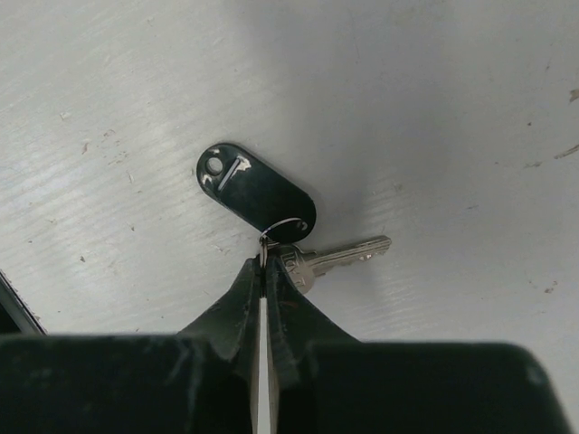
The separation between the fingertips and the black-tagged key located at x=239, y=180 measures 3.4 centimeters.
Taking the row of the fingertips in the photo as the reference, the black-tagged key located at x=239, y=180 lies above it.
